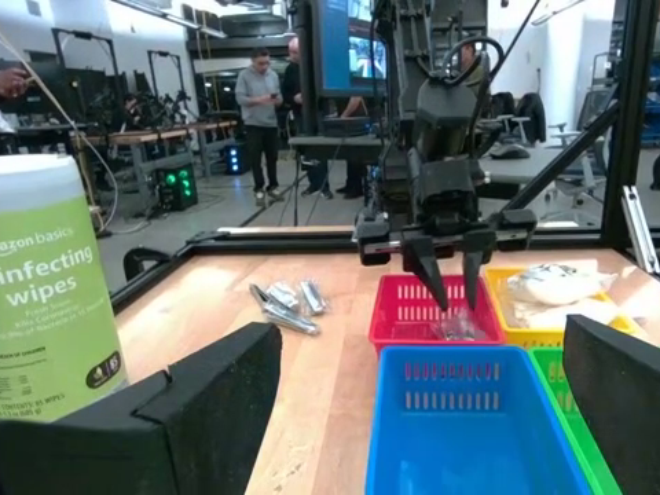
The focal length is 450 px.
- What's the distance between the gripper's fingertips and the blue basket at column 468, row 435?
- ~27.9 cm
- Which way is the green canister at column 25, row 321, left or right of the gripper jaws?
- Left
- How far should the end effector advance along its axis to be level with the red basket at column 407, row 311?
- ~39.1 cm
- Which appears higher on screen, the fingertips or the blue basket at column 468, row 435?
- The fingertips
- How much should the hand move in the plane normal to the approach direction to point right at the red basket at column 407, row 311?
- 2.3 cm right, 19.8 cm down
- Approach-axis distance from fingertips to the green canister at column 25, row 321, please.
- ~15.7 cm
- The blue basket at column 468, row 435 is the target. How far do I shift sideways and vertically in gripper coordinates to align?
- 6.0 cm right, 20.1 cm down
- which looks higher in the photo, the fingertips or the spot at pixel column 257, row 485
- The fingertips
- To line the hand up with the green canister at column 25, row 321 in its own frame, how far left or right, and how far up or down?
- 24.2 cm left, 8.5 cm down
